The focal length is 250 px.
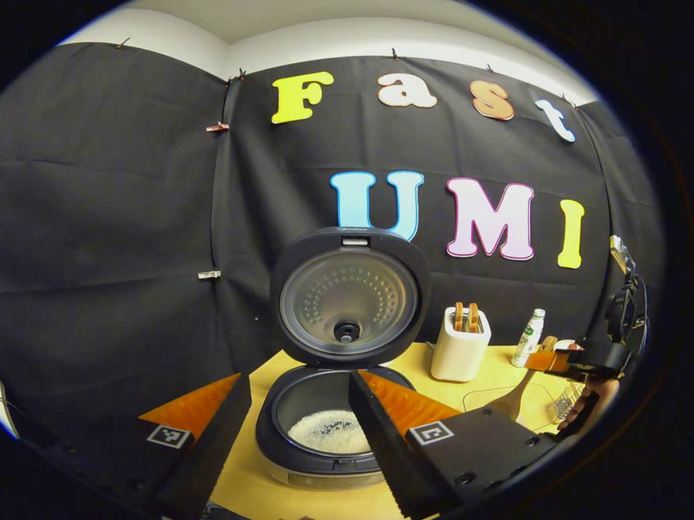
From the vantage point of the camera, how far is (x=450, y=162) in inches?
29.65

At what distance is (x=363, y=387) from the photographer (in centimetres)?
12.4

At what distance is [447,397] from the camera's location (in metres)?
0.47

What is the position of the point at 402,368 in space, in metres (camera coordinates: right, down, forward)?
(0.171, 0.340, 0.617)

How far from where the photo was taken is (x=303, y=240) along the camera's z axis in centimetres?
29.9

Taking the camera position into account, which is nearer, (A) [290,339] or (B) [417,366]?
(A) [290,339]

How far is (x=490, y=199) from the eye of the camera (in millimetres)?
732

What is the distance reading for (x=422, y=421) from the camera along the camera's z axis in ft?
0.27

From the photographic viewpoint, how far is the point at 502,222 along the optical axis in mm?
730

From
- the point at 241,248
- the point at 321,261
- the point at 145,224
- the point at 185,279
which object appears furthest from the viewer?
the point at 241,248

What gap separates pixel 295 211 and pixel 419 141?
1.823 feet

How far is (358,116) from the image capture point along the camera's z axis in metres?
0.80

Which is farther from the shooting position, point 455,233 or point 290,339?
point 455,233

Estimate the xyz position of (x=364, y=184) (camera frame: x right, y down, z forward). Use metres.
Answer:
(0.071, -0.303, 0.834)

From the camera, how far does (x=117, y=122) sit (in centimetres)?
37.6

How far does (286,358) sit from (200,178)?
825 millimetres

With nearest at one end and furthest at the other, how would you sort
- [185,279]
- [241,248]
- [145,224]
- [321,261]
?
[321,261]
[145,224]
[185,279]
[241,248]

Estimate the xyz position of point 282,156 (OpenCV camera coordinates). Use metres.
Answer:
(-0.240, -0.474, 0.868)

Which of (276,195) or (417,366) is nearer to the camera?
(417,366)

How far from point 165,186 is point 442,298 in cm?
106.8

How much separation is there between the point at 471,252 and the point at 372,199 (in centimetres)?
40.9

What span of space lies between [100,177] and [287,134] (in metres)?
0.73

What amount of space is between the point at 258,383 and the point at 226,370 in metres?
0.56
